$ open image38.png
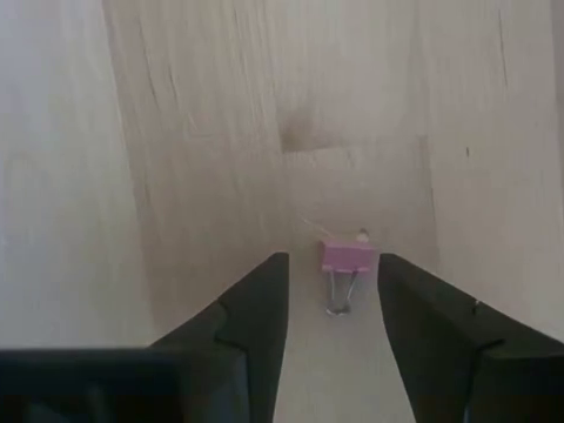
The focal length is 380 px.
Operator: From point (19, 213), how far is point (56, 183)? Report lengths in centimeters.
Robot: 1.5 centimetres
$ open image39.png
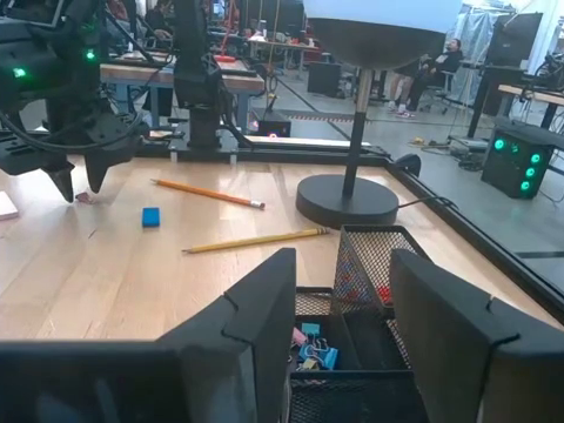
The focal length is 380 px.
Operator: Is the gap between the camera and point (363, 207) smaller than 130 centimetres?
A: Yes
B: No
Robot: A: Yes
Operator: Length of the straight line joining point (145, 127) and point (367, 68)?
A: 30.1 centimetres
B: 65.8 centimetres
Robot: A: 30.1 centimetres
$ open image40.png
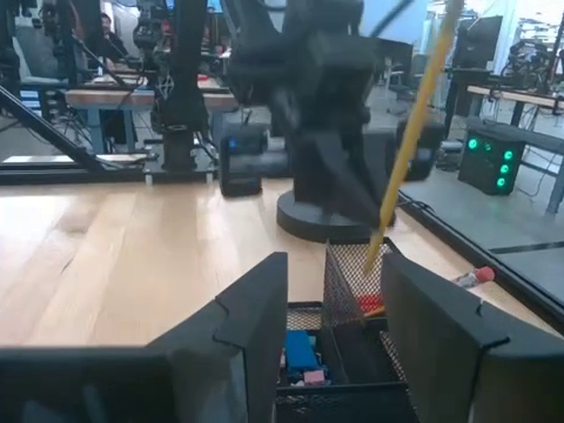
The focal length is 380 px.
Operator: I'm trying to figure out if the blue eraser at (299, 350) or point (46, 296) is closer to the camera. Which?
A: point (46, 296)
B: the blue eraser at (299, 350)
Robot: B: the blue eraser at (299, 350)
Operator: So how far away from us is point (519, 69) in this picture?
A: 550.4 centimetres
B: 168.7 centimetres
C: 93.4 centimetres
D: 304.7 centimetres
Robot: D: 304.7 centimetres
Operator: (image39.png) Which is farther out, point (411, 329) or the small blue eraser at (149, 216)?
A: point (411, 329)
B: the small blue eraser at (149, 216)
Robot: B: the small blue eraser at (149, 216)
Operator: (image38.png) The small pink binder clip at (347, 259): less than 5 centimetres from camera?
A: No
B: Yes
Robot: A: No
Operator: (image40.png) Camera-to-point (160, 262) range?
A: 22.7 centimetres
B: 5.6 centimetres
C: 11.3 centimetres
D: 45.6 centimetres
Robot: D: 45.6 centimetres
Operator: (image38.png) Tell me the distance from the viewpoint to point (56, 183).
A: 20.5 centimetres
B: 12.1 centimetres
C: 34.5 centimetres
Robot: B: 12.1 centimetres
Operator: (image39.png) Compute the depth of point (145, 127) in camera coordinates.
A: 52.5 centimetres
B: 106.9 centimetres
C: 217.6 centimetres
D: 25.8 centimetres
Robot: A: 52.5 centimetres
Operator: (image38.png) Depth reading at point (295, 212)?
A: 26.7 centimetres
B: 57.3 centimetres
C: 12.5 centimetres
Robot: C: 12.5 centimetres
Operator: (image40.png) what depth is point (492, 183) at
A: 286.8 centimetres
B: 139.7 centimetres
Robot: A: 286.8 centimetres
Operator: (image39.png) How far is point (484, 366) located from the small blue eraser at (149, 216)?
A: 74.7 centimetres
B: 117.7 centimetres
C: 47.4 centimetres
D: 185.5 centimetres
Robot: C: 47.4 centimetres
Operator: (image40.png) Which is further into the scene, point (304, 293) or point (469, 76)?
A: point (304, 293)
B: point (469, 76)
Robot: B: point (469, 76)
